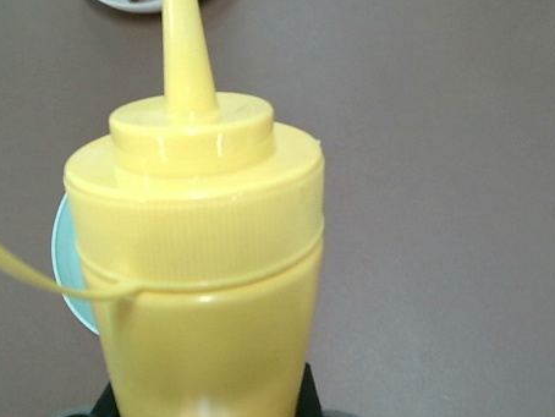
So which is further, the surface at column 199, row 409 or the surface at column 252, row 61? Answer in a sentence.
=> The farther one is the surface at column 252, row 61.
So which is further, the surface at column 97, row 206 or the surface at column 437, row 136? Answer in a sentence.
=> The farther one is the surface at column 437, row 136.
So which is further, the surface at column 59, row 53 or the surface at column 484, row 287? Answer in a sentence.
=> The farther one is the surface at column 59, row 53.
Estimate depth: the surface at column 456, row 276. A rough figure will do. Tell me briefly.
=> 0.37 meters from the camera.
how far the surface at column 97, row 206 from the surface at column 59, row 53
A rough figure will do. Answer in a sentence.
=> They're about 0.50 meters apart.
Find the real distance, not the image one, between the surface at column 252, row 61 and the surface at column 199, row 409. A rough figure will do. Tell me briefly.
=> Close to 0.41 meters.
